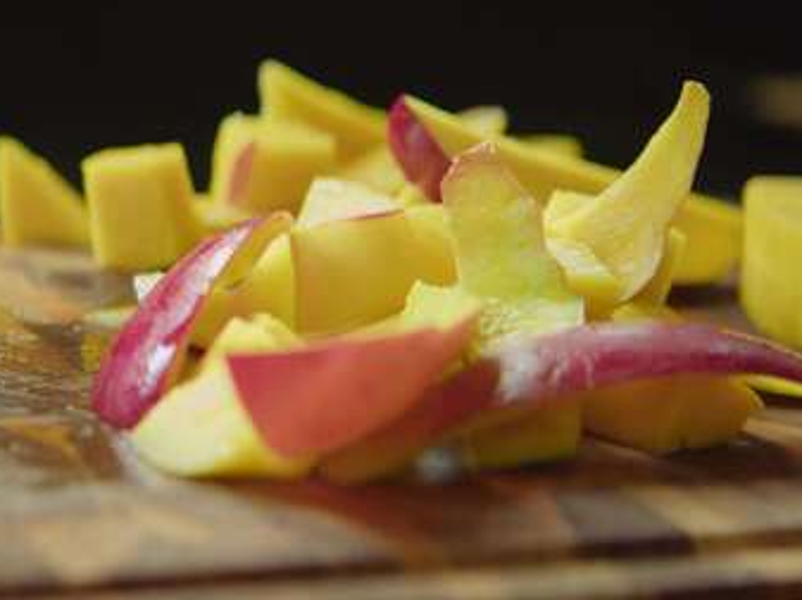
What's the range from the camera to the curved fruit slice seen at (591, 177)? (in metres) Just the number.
0.448
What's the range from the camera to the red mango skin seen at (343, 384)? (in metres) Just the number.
0.336
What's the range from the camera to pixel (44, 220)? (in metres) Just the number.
0.519
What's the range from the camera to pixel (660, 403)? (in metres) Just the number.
0.362
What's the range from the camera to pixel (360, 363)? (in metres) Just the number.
0.335
